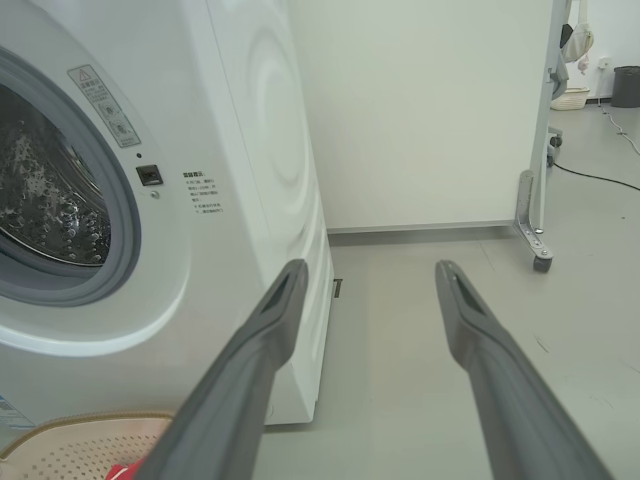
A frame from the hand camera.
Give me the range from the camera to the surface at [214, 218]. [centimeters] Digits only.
34.6
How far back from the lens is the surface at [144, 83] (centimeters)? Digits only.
28.6
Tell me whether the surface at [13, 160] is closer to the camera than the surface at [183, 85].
no
